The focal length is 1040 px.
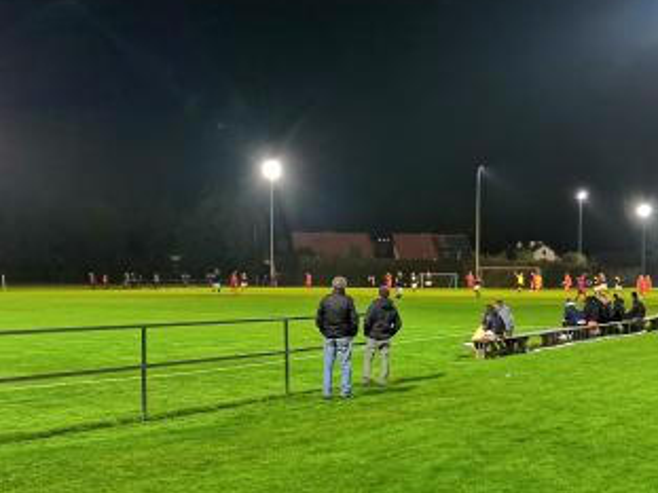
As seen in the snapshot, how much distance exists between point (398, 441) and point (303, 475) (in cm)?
201

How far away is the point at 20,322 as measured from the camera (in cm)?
3460

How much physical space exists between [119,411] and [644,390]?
7.44 meters

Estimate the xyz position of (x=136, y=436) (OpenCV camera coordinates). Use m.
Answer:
(-2.08, 2.07, 11.34)

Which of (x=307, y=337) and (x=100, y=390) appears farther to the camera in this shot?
(x=307, y=337)

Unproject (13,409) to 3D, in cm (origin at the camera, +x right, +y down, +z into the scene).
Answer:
(-422, 220, 1417)

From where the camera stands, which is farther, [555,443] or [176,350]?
[176,350]

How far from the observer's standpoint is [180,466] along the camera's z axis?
9543mm

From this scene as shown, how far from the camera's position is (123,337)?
92.1 ft

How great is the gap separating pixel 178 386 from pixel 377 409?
14.8 ft

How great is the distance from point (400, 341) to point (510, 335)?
4.99 meters

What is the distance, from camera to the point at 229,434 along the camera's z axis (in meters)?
11.3

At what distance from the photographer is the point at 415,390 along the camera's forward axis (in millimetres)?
15468

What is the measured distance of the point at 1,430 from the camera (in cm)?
1227

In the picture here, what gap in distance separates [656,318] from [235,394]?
17.8m

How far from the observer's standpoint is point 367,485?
28.0ft

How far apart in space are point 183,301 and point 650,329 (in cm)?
3219

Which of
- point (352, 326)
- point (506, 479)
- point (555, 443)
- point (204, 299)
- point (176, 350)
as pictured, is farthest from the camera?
point (204, 299)

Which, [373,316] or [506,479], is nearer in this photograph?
[506,479]

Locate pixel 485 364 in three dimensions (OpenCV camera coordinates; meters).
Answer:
(2.92, 2.22, 19.15)

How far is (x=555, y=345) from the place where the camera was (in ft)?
75.5

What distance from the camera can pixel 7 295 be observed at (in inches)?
2683

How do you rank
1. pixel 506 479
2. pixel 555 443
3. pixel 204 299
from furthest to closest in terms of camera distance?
pixel 204 299 > pixel 555 443 > pixel 506 479
